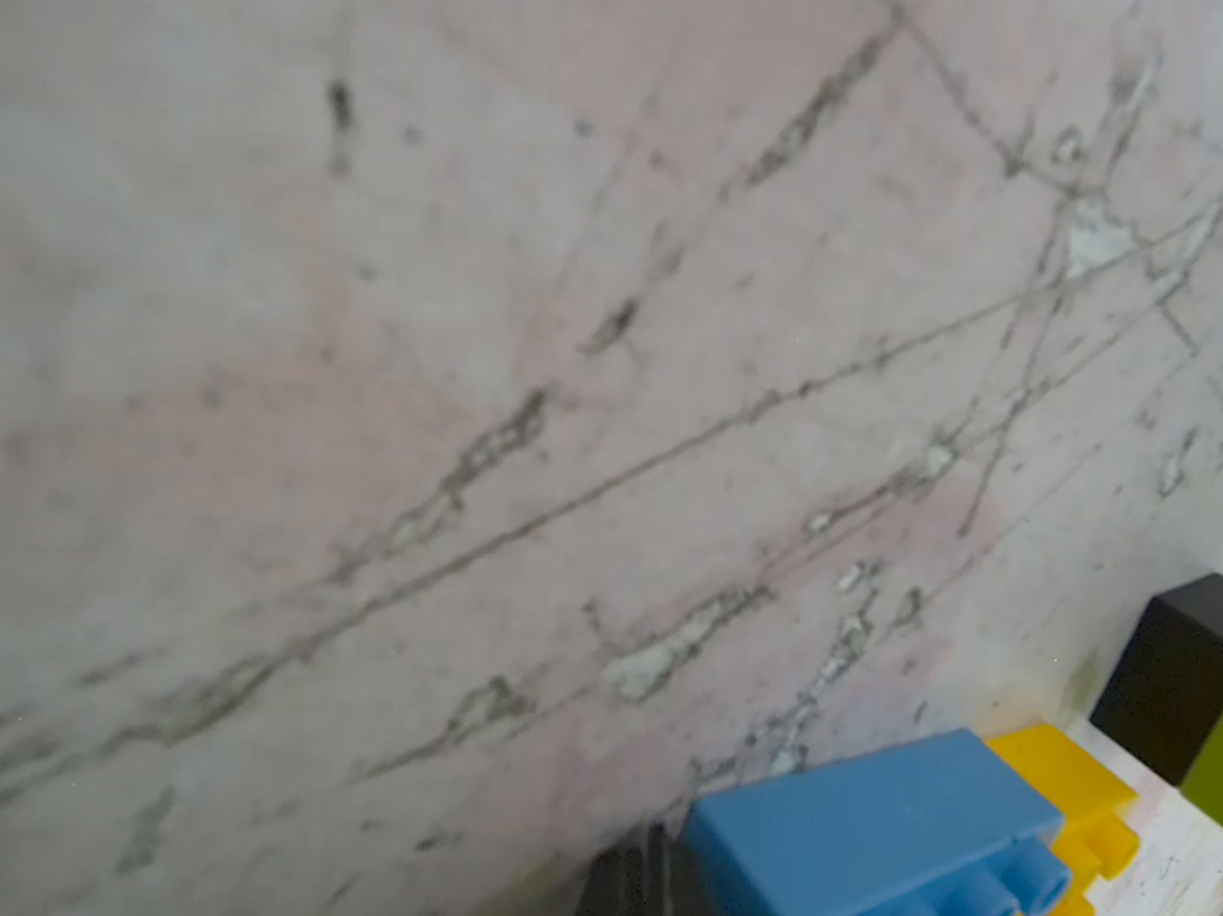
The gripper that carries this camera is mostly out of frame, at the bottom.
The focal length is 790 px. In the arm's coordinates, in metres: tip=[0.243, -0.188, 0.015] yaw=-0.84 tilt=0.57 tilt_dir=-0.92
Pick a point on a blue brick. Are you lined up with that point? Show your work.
Blue brick: pixel (877, 859)
Going straight down, the gripper lands at: (631, 875)
Error right in the image ≈ 0.026 m
Error up in the image ≈ 0.002 m
Image right, in the arm's axes = (cos(yaw), sin(yaw)) = (cos(-0.84), sin(-0.84)) = (0.667, -0.745)
Image up, in the arm's axes = (-sin(yaw), cos(yaw)) = (0.745, 0.667)
Move = error right × image right + error up × image up = 0.026 × (0.667, -0.745) + 0.002 × (0.745, 0.667) = (0.019, -0.018) m
Goal = tip + move = (0.243, -0.188) + (0.019, -0.018) = (0.262, -0.206) m
Distance to move = √(0.019² + (-0.018)²) = 0.026 m
Lined up (within 0.02 m)? 0.026 ≥ 0.02, so no
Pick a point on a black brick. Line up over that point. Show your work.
Black brick: pixel (1189, 679)
Going straight down, the gripper lands at: (631, 875)
Error right in the image ≈ 0.120 m
Error up in the image ≈ -0.022 m, after correcting for the viewing angle (in raw pixels, the point is above the landing spot)
Image right, in the arm's axes = (cos(yaw), sin(yaw)) = (cos(-0.84), sin(-0.84)) = (0.667, -0.745)
Image up, in the arm's axes = (-sin(yaw), cos(yaw)) = (0.745, 0.667)
Move = error right × image right + error up × image up = 0.120 × (0.667, -0.745) + (-0.022) × (0.745, 0.667) = (0.064, -0.104) m
Goal = tip + move = (0.243, -0.188) + (0.064, -0.104) = (0.307, -0.292) m
Distance to move = √(0.064² + (-0.104)²) = 0.122 m
Lined up to begin with (within 0.02 m)? 0.122 ≥ 0.02, so no
